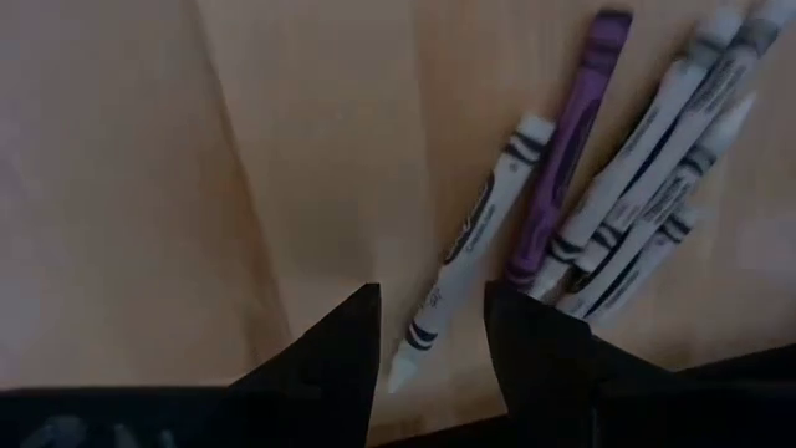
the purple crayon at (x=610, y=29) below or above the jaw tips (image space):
above
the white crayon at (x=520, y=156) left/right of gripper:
right
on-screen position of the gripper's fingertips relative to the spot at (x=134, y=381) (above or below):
above
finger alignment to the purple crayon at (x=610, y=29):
42 mm to the right; 68 mm up
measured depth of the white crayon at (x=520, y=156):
111 mm
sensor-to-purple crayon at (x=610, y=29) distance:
99 mm
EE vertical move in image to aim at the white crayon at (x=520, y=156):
up
